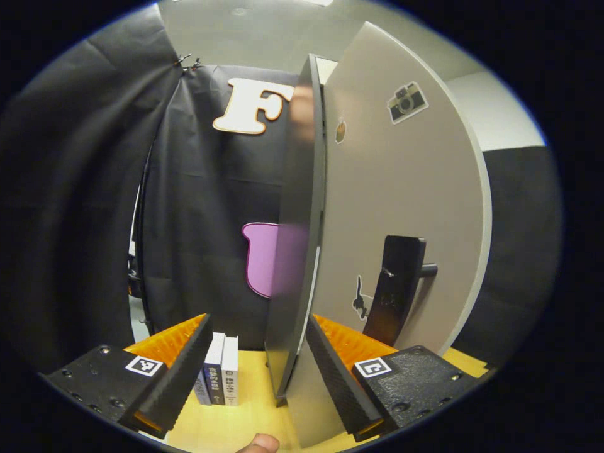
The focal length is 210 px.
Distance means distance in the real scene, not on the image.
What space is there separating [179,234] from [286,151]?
1.427 feet

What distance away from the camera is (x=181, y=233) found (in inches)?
20.62

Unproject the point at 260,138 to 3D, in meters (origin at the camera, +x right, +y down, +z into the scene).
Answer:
(-0.120, -0.325, 0.582)

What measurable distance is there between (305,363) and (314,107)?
19.90 inches

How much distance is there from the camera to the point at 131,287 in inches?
16.95

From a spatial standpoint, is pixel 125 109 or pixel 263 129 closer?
pixel 125 109

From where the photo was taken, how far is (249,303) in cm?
60.3

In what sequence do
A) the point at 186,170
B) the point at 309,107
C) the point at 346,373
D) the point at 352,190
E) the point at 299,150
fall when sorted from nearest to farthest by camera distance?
1. the point at 346,373
2. the point at 352,190
3. the point at 309,107
4. the point at 299,150
5. the point at 186,170

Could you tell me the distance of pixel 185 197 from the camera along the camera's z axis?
1.730 ft

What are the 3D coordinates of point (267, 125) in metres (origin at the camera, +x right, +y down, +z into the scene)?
(-0.098, -0.383, 0.587)

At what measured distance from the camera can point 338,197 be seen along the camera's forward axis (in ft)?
0.87

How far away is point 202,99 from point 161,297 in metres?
0.78

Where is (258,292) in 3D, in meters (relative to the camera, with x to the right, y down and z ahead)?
(-0.132, 0.243, 0.603)

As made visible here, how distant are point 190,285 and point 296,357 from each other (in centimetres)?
42.2

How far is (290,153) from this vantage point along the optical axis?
0.50 m

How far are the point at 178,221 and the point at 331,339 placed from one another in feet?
1.88

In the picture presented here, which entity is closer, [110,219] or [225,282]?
[110,219]

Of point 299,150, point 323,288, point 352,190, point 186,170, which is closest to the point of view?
point 352,190

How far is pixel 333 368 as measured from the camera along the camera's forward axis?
7.6 cm

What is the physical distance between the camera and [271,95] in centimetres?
58.5

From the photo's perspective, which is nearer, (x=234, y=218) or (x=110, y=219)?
(x=110, y=219)

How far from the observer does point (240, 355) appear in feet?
1.96

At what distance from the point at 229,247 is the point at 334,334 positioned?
0.53 metres
